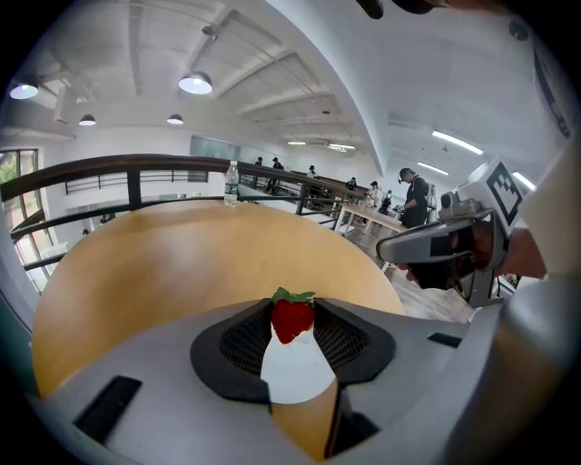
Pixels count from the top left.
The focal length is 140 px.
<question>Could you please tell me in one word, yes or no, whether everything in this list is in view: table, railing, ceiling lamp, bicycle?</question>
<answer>No</answer>
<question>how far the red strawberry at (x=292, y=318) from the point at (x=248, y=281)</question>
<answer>20.4 centimetres</answer>
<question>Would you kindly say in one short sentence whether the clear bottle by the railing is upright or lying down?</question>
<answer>The bottle is standing upright.</answer>
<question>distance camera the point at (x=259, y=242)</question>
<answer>42.5 centimetres</answer>
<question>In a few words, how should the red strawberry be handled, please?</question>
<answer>Gently, without squeezing hard.</answer>
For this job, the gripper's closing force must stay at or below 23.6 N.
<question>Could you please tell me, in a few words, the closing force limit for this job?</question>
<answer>23.6 N at most</answer>
